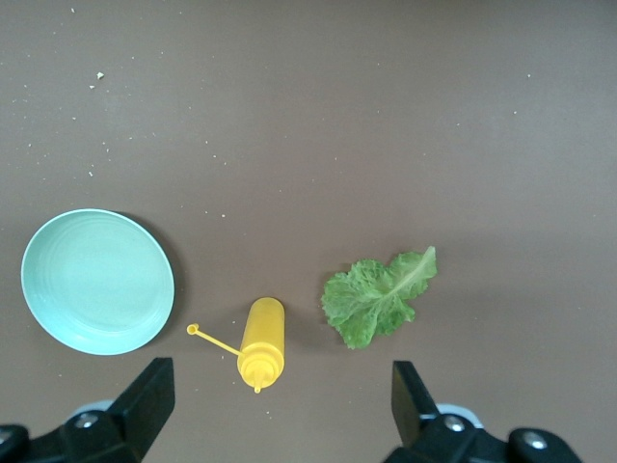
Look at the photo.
Comparing the green lettuce leaf and the yellow squeeze bottle, the object at the greater distance from the gripper's fingertips is the green lettuce leaf.
To place the mint green plate located at [97, 277] at the green lettuce leaf, the robot would have to move it horizontally to the right in the image.
Sliding the mint green plate located at [97, 277] over to the yellow squeeze bottle would move it in the image in this vertical direction: down.
